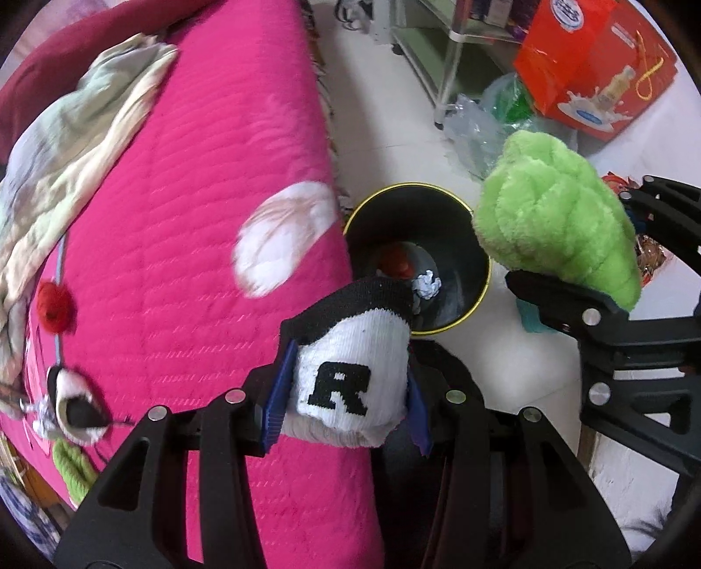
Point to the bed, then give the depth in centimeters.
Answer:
(175, 219), 17.8 centimeters

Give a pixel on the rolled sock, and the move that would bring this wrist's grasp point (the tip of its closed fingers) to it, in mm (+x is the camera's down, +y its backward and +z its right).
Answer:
[346,385], offset (-1, 49, 1)

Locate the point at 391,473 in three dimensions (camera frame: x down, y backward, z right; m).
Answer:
(0.189, -0.209, 0.047)

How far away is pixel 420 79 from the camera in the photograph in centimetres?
72.9

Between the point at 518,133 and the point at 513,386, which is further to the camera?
the point at 513,386

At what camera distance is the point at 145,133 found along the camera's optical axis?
0.653ft

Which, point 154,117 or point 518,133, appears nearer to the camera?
point 518,133

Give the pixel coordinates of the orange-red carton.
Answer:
(592,66)

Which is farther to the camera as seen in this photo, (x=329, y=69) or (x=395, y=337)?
(x=329, y=69)

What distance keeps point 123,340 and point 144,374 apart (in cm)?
3.6

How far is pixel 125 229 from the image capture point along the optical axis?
18.1 cm

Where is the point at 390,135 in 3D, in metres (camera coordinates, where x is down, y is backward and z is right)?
(-0.424, -0.703, 0.138)

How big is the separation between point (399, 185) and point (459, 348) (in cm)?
42.6

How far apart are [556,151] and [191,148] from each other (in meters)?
0.256

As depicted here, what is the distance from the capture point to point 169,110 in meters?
0.201

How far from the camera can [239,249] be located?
0.174 m

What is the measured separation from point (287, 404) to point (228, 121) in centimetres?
22.9

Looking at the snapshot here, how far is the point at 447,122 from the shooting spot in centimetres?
62.5

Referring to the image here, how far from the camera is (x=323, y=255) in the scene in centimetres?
20.0

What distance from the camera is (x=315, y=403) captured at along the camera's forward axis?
0.261 ft

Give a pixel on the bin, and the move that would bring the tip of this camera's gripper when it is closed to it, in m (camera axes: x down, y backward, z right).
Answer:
(478, 258), offset (-0.070, -0.294, 0.234)
